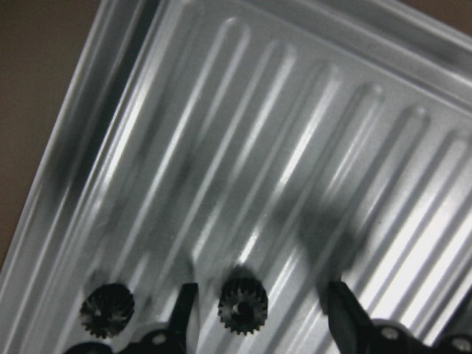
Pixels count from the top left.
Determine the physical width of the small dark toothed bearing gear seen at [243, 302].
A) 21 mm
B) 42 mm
A
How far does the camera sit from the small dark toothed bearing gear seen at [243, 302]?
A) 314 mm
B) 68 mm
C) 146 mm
C
